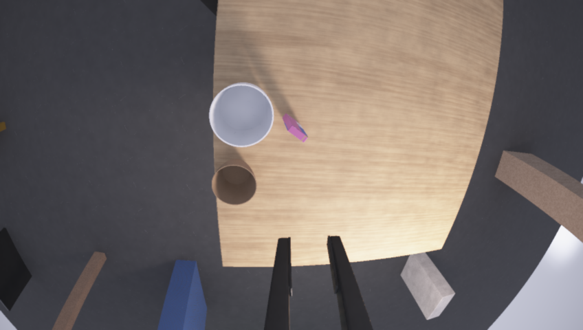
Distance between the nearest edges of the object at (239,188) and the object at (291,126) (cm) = 10.4 cm
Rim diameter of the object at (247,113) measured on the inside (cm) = 10.1 cm
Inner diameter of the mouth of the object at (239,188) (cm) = 8.3 cm
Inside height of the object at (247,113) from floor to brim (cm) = 7.5 cm
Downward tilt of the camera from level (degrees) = 65 degrees
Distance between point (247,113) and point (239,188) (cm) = 15.9 cm
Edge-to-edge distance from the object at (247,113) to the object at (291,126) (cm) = 2.5 cm
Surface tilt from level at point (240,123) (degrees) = 0 degrees
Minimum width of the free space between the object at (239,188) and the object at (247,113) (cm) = 4.1 cm
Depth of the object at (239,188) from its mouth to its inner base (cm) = 6.0 cm
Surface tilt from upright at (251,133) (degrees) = 7 degrees
